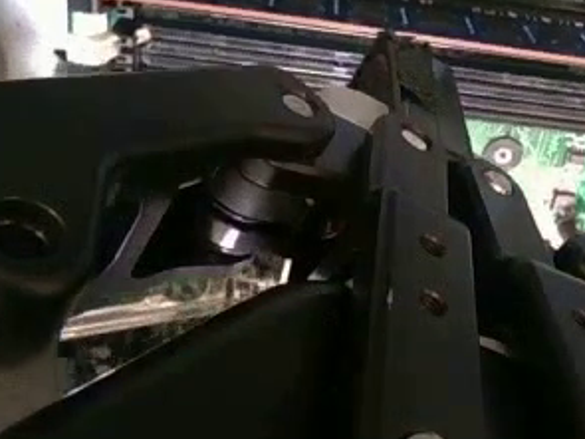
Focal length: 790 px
pixel column 437, row 438 distance from viewpoint: 0.07 m
range to pixel column 123, row 245: 0.10 m
depth excess of pixel column 175, row 8 over pixel column 163, row 195: 0.08 m
depth to pixel column 346, row 114: 0.13 m
depth at pixel column 28, row 157: 0.08 m
depth to pixel column 74, row 114: 0.09 m
